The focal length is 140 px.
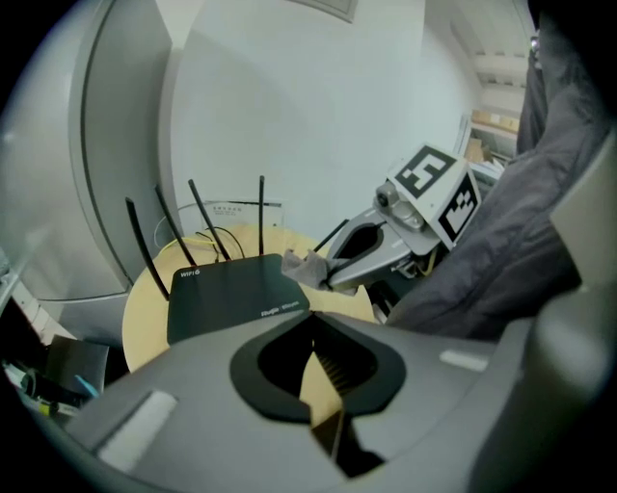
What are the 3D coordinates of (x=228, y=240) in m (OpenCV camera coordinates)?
(-0.257, -0.018, 0.421)

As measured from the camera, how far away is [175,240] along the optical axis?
34.3 cm

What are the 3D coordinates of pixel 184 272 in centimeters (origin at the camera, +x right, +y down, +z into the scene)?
(-25.6, 5.3, 23.8)

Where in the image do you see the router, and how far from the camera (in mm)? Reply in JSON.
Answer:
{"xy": [231, 295], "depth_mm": 234}

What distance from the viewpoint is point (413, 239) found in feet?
0.41

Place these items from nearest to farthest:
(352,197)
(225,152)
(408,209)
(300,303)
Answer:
(408,209), (300,303), (225,152), (352,197)

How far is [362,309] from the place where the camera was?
308 mm

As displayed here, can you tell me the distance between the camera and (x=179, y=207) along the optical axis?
416 millimetres

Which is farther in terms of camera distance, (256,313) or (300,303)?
(300,303)

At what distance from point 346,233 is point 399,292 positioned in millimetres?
690

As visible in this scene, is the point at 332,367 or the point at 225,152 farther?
the point at 225,152

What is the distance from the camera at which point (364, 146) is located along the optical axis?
0.46 metres

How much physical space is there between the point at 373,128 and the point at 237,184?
52.6 cm

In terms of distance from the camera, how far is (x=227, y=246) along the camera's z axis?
39.3 cm

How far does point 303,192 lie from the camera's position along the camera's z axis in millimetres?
513

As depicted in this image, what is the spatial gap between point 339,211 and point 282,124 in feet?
1.26

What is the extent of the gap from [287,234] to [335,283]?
0.39 m

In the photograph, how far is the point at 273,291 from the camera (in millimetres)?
263
